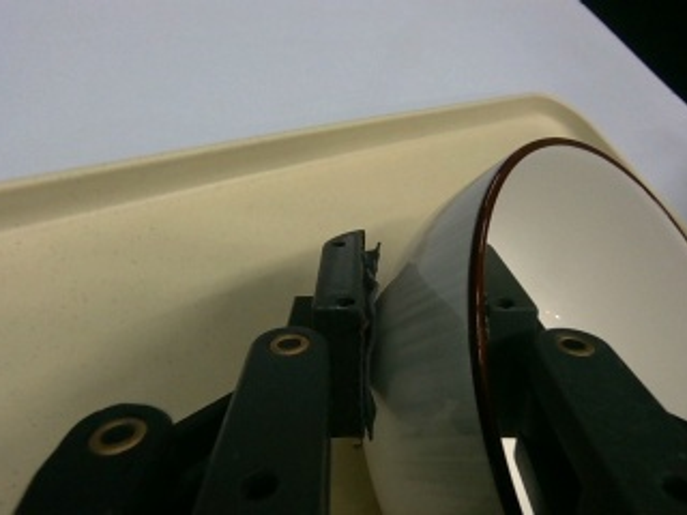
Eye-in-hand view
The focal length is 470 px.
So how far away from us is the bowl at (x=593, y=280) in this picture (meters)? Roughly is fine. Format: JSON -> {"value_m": 0.17}
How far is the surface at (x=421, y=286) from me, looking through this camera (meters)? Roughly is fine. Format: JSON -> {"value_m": 0.09}
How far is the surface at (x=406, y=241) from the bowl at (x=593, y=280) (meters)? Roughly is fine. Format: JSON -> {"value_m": 0.07}
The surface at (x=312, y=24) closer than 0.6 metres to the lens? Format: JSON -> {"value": true}
